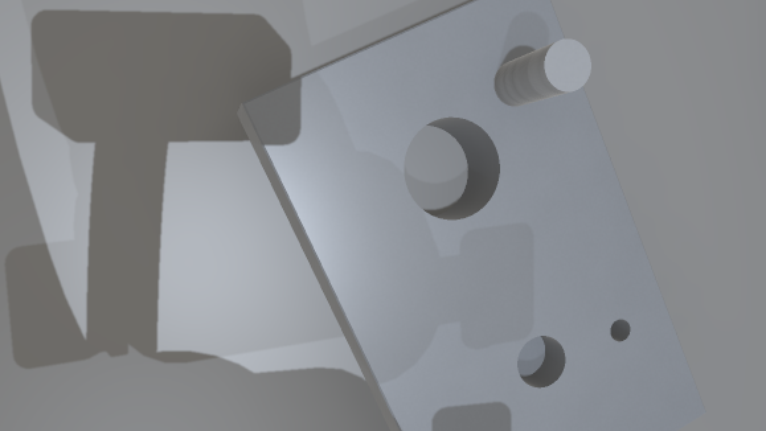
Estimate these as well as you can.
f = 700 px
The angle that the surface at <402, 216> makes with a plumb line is 90°.
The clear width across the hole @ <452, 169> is 3 centimeters.
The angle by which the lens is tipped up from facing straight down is 15°.
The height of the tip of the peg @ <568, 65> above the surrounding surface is 3 centimeters.
